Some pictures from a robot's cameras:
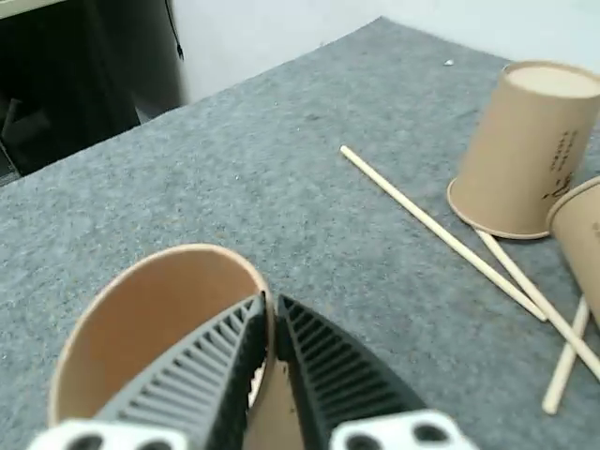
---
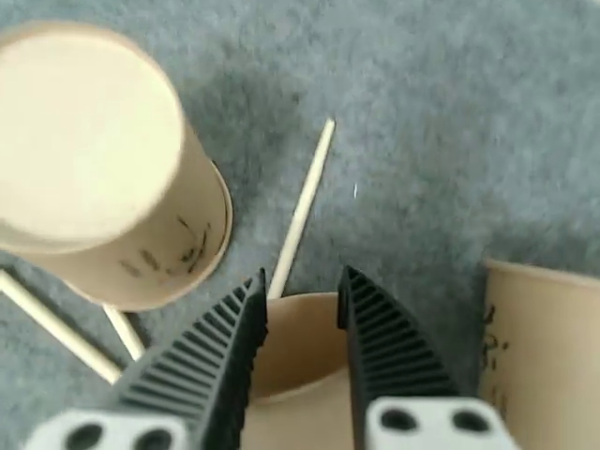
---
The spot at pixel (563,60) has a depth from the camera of 19.6 cm.
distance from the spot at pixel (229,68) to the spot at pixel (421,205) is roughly 9.9 cm
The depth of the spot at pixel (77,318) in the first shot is 23.6 cm.
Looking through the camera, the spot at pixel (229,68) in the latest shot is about 17.4 cm away.
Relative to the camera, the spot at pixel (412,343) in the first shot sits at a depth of 21.4 cm.
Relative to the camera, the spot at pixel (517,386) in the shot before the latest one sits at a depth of 19.6 cm.
